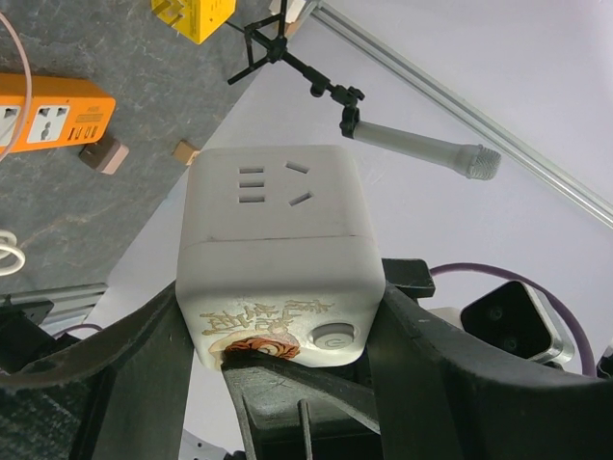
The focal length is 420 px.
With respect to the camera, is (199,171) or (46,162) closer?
(199,171)

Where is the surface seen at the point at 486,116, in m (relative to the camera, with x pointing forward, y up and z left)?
(0.903, 0.242, -0.381)

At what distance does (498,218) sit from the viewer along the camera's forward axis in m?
0.903

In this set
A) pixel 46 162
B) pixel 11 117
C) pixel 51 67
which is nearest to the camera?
pixel 11 117

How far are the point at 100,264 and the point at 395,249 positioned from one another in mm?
572

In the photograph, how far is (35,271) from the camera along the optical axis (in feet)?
1.687

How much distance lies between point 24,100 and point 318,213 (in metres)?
0.277

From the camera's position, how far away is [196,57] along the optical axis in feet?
1.801

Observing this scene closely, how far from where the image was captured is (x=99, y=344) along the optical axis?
0.085 meters

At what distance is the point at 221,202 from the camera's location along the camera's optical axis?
122 millimetres

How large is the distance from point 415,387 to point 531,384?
3.8cm

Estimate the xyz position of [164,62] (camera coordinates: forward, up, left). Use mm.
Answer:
(484, 199, 169)

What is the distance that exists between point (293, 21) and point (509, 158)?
53.8 centimetres

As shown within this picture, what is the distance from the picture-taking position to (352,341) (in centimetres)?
12.7

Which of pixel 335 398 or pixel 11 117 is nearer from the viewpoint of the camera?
pixel 335 398

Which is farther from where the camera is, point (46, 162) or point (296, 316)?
point (46, 162)

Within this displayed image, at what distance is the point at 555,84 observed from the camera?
82.9 cm

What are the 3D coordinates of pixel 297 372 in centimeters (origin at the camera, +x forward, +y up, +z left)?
(13.5, -4.6, 0.3)

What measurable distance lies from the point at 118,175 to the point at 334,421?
19.61 inches

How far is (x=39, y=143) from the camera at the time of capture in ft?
1.071

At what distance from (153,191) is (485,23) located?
0.697m

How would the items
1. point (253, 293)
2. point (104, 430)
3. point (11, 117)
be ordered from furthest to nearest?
point (11, 117)
point (253, 293)
point (104, 430)

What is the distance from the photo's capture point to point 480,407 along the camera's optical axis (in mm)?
63
